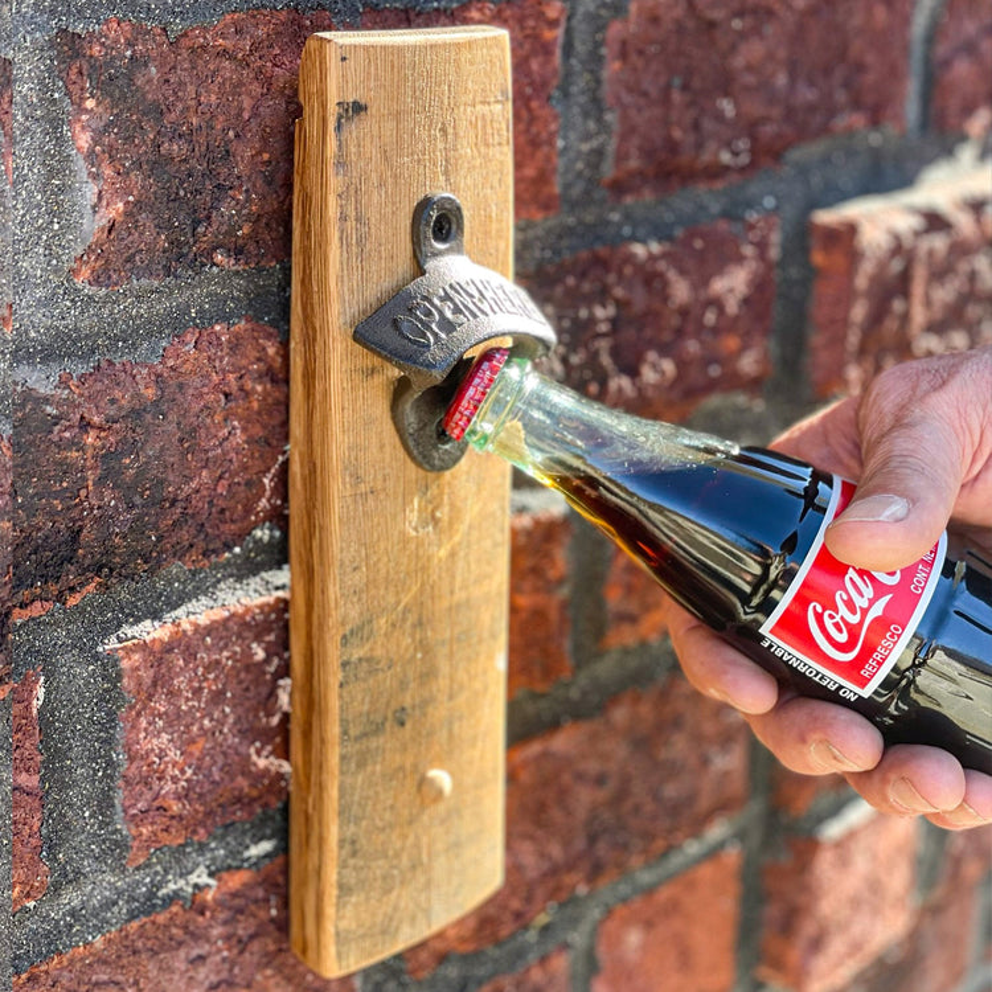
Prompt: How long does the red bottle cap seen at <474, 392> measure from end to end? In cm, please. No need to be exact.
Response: Roughly 3 centimeters.

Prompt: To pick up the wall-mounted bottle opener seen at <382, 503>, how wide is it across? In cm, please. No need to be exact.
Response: 7 centimeters, roughly.

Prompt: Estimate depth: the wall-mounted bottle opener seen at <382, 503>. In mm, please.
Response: Depth: 631 millimeters.

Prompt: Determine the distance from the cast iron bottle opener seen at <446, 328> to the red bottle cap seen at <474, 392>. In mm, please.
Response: Looks like 22 millimeters.

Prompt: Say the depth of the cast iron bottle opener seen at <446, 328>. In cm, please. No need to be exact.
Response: Roughly 61 centimeters.

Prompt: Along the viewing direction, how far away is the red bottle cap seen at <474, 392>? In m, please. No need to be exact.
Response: Its depth is about 0.62 meters.

